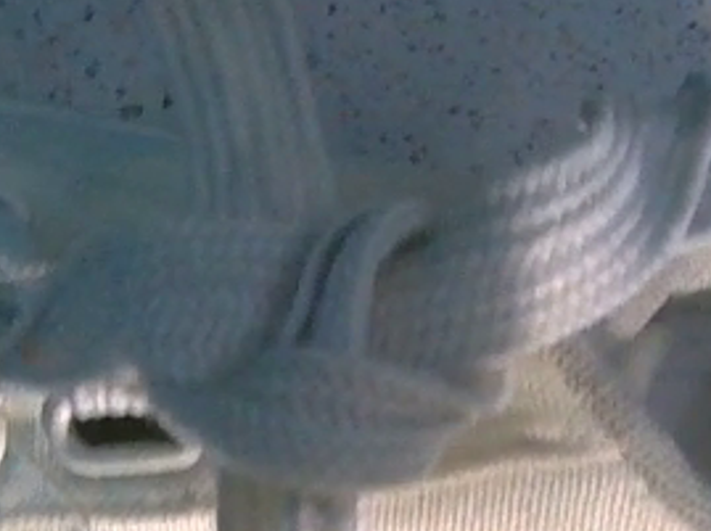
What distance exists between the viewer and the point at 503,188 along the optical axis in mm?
108

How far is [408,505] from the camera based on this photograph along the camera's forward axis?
0.373 ft

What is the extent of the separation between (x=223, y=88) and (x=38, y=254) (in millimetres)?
41

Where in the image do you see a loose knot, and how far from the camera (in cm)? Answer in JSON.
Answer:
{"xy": [355, 310], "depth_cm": 10.2}

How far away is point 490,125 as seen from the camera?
0.738ft

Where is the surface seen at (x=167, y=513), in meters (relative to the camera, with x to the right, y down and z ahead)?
(-0.023, 0.030, 0.124)

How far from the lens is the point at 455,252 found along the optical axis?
0.106 m

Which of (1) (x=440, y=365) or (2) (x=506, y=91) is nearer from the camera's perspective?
(1) (x=440, y=365)

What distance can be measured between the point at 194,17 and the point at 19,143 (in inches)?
1.95

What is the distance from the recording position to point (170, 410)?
0.104m

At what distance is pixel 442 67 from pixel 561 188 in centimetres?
12.7

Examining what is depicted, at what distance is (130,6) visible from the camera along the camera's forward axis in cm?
22.6

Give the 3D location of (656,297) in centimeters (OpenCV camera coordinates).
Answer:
(3.7, 0.4, 12.5)

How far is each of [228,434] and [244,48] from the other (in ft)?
0.144

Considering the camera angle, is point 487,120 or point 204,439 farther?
point 487,120

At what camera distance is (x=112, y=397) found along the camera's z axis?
0.405 ft

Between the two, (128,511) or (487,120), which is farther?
(487,120)

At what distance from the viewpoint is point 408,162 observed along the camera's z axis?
218 mm
